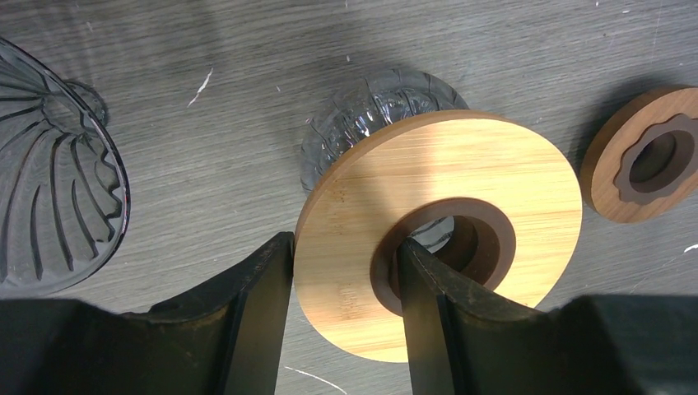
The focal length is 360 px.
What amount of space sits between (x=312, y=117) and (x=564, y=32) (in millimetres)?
162

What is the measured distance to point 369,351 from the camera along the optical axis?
0.162m

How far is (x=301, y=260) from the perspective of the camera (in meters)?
0.132

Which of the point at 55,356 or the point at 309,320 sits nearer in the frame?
the point at 55,356

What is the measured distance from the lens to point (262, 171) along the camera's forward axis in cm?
22.5

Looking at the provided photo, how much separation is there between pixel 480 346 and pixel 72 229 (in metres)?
0.169

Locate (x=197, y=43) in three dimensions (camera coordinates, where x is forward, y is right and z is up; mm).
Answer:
(184, -79, 82)

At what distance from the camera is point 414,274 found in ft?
0.347

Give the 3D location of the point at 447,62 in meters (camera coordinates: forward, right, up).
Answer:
(0.211, 0.059, 0.082)

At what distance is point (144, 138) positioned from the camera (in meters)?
0.203

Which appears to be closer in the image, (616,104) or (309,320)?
(309,320)

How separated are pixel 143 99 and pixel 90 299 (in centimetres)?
15.5

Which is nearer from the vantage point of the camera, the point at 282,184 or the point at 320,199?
the point at 320,199

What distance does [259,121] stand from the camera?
0.687ft

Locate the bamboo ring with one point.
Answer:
(461, 182)

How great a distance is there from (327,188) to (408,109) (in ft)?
0.330

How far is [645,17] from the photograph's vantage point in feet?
0.715

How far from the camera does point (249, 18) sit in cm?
18.3
